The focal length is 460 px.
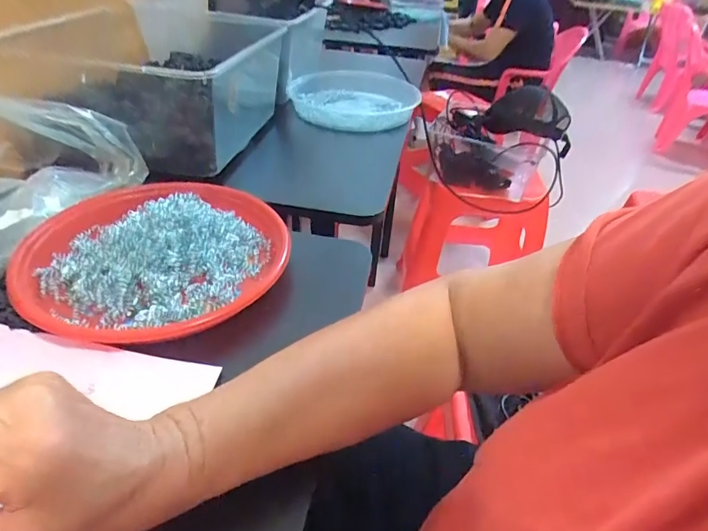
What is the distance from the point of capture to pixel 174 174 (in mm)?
570

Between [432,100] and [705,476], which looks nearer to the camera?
[705,476]

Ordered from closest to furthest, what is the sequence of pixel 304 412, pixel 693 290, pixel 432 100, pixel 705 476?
pixel 705 476 → pixel 693 290 → pixel 304 412 → pixel 432 100

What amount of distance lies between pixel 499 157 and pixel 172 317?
1.045m

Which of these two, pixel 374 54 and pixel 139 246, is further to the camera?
pixel 374 54

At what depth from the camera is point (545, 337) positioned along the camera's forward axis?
29.1cm

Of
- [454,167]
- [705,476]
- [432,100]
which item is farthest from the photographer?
[432,100]

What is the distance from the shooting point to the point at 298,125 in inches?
30.71

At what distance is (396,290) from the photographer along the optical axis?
1619 millimetres

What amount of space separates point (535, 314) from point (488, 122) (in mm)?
1089

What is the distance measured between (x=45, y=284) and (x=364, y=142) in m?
0.553

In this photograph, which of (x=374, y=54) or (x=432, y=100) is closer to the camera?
(x=374, y=54)

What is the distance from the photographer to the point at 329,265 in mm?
521

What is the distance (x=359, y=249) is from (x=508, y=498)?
319 mm

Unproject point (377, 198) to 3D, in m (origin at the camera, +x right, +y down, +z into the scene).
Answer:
(0.055, -0.157, 1.076)

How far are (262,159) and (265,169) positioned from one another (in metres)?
0.035

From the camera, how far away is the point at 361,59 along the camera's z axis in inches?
49.36

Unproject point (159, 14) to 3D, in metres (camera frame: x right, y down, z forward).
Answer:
(-0.322, -0.414, 0.755)

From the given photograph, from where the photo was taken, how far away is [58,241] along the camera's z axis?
460mm

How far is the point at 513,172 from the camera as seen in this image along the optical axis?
124.9cm

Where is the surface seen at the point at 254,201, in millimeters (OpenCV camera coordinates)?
(-111, -72, 509)

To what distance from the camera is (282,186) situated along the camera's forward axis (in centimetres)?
97.7

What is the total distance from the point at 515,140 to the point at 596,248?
3.749 feet
